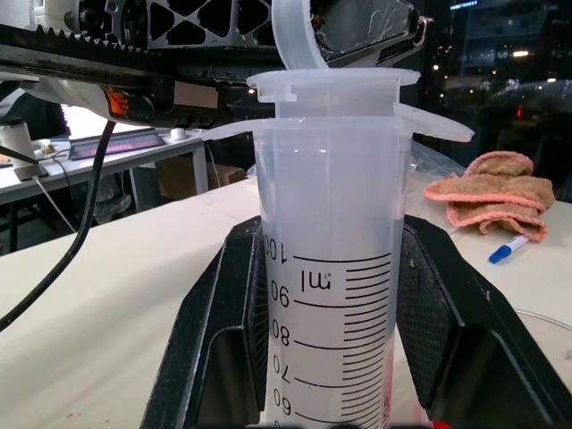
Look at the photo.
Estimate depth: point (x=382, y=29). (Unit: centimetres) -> Roughly 8.0 centimetres.
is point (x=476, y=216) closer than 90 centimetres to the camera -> Yep.
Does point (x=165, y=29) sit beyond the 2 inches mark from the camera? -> Yep.
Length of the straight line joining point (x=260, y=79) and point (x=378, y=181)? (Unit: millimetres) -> Approximately 32 millimetres.
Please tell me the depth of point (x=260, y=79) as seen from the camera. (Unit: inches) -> Maybe 2.9 inches.
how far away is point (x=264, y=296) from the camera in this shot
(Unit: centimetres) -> 7.8 centimetres from the camera.
